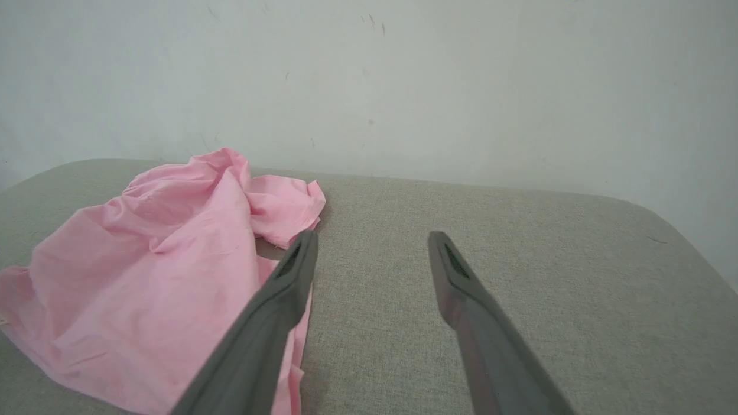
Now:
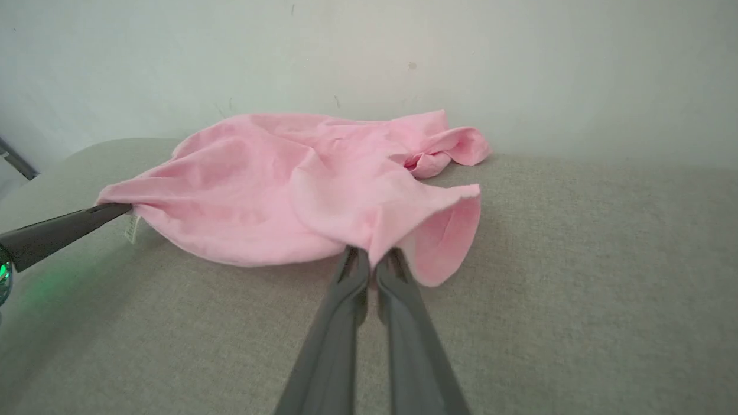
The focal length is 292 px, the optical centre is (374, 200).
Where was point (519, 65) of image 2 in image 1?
[438, 126]
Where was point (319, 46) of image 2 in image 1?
[302, 101]
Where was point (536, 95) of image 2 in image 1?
[450, 146]
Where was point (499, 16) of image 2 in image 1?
[426, 96]
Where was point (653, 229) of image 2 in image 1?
[508, 216]
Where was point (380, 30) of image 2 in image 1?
[349, 96]
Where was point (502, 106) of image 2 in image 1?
[429, 152]
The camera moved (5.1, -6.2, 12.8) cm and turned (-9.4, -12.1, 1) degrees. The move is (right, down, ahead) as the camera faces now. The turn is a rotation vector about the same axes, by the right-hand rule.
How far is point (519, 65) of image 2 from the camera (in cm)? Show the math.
Same point in image 1: (438, 126)
Lens distortion: small
With the camera's turn undone = (438, 126) rotated by (9.4, 12.1, -1) degrees = (511, 62)
Disparity in x = 511 - 519 = -8 px, too small to triangulate
Depth: about 33.1 cm
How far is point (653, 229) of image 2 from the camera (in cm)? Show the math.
Same point in image 1: (508, 216)
Lens distortion: too large to triangulate
Depth: about 19.7 cm
